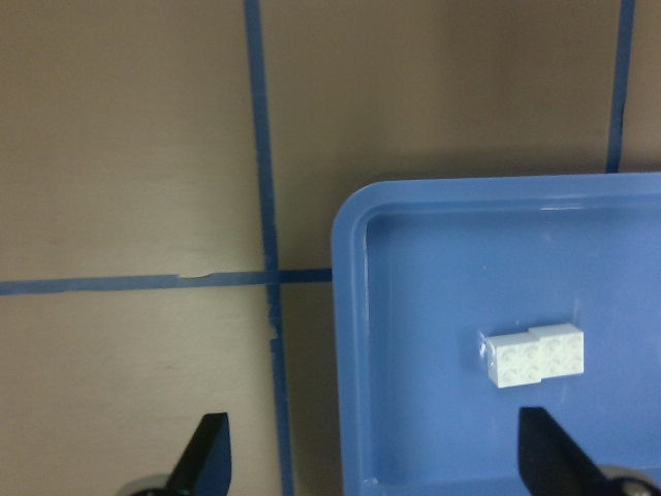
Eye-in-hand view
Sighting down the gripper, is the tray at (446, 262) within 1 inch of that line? no
